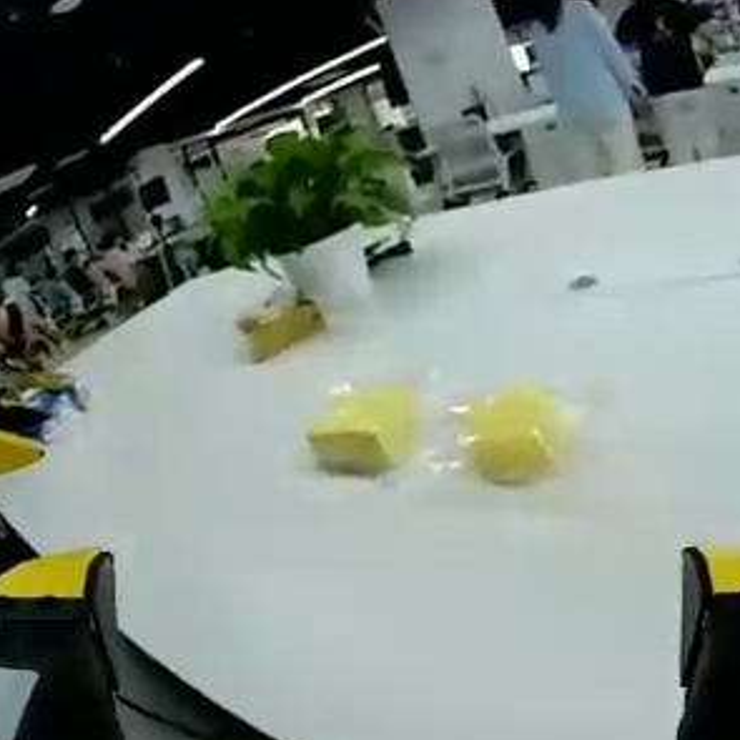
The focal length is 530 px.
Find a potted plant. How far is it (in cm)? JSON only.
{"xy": [297, 206], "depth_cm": 78.2}
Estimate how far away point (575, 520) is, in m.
0.33
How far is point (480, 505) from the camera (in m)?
0.38
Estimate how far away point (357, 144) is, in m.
0.89
